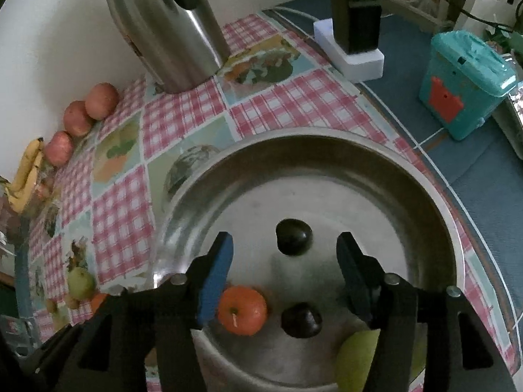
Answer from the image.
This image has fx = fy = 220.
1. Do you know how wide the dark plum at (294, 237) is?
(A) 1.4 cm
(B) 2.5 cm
(B)
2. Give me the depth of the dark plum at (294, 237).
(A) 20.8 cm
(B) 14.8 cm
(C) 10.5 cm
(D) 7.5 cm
(B)
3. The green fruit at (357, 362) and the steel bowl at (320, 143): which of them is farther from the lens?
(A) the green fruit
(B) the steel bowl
(B)
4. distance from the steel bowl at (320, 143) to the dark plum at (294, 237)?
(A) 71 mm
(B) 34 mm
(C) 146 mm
(A)
